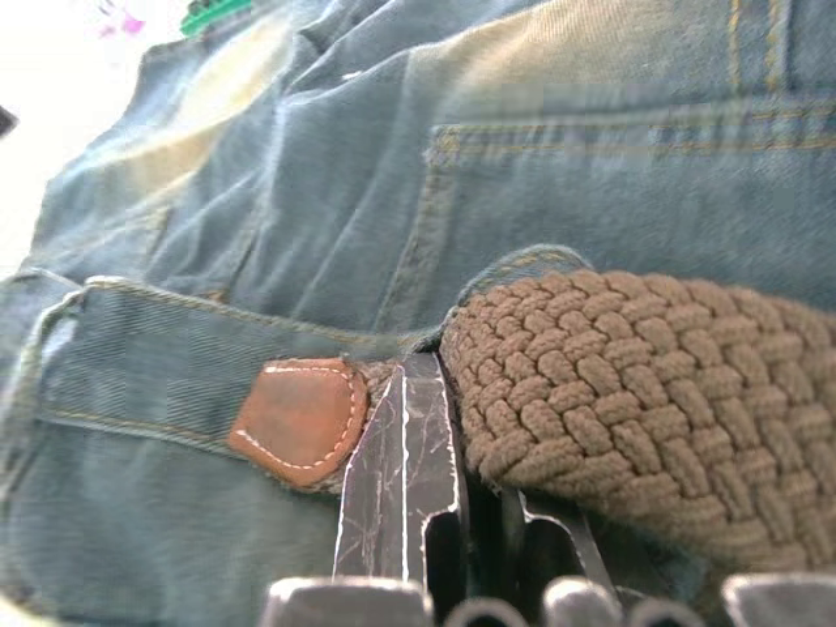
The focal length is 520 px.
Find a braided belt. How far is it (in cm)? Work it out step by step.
Location: (626, 393)
Opposite edges: (635, 529), (645, 276)
Span in the image = √((645 − 635)² + (529 − 276)²) = 253 px
True span ≈ 3.2 cm
Depth = focal length × true span ÷ span in the image = 520 × 3.2 ÷ 253 = 6.6 cm
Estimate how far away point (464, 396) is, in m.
0.073
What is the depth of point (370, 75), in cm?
18.8
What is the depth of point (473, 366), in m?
0.075
